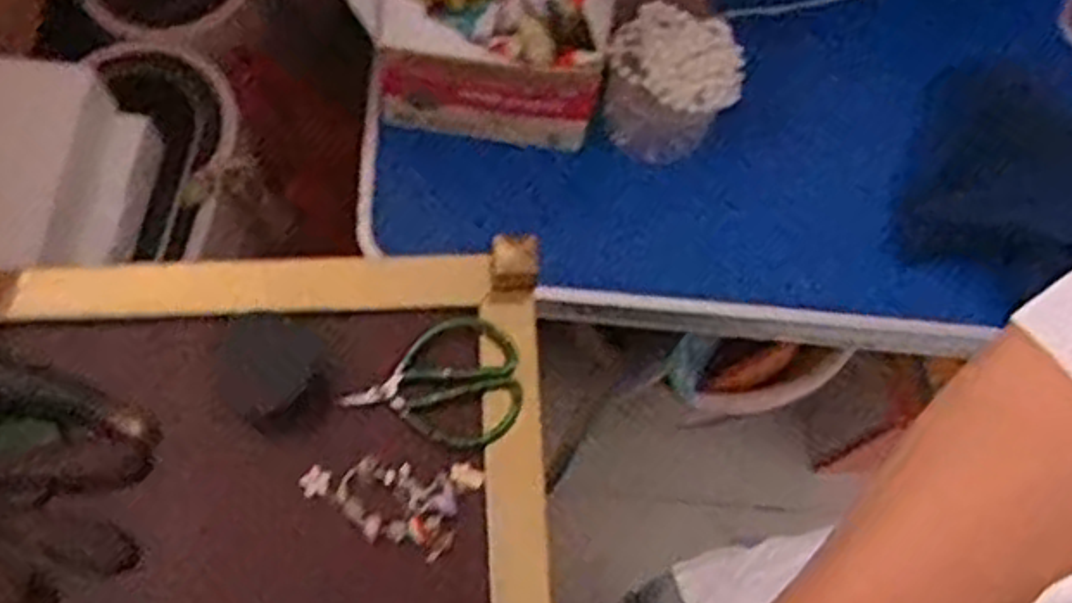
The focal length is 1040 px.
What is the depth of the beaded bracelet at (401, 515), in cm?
51.9
